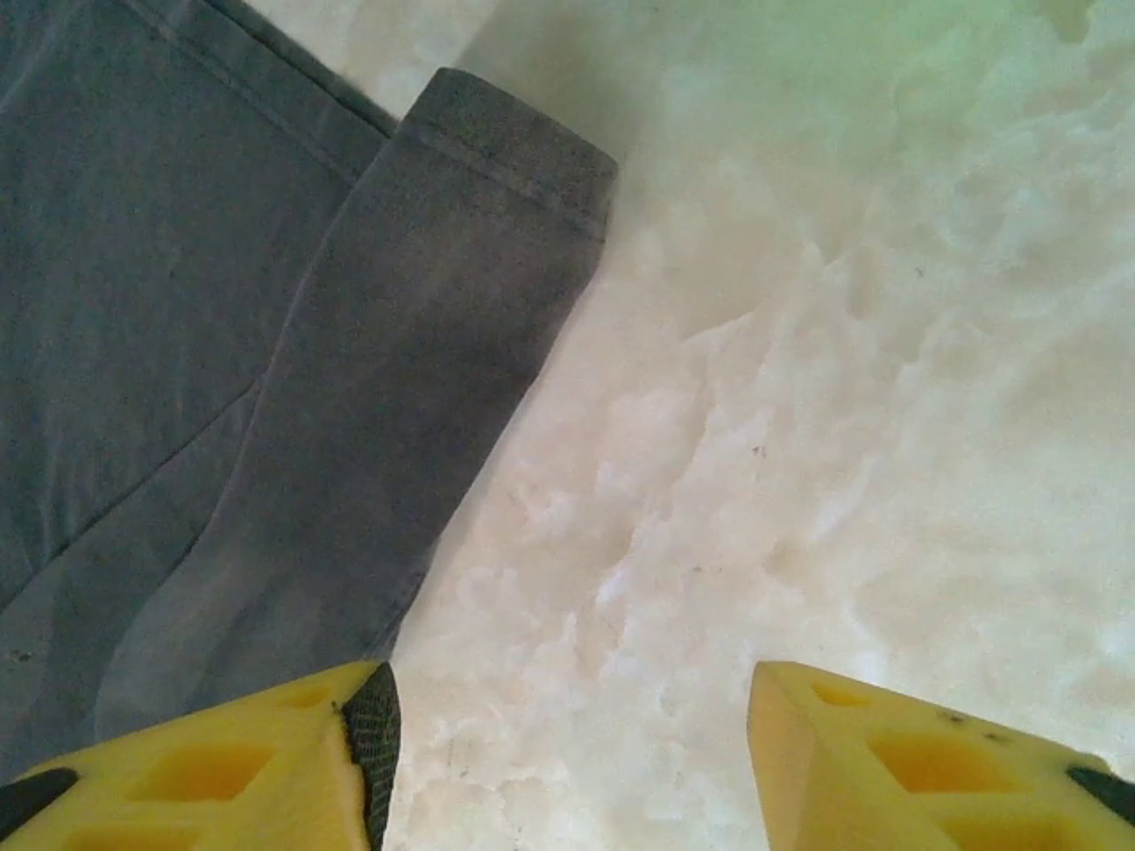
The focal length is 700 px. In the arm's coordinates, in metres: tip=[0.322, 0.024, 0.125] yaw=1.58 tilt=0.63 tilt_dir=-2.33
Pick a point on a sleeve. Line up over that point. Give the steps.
Sleeve: at (408, 355)
Spot straight below the gripper: (758, 546)
Offset right in the picture ≈ -0.114 m
Offset up in the picture ≈ 0.057 m
Picture right, in the arm's axes = (cos(yaw), sin(yaw)) = (cos(1.58), sin(1.58)) = (-0.009, 1.000)
Picture up, in the arm's axes = (-sin(yaw), cos(yaw)) = (-1.000, -0.009)
Move = offset right * picture right + offset up * picture up = -0.114 * (-0.009, 1.000) + 0.057 * (-1.000, -0.009) = (-0.056, -0.115) m
Goal = tip + move = (0.322, 0.024) + (-0.056, -0.115) = (0.266, -0.091) m
Length of the move = sqrt((-0.056)^2 + (-0.115)^2) = 0.128 m
Lined up before moving (within 0.02 m)? 0.128 >= 0.02, so no
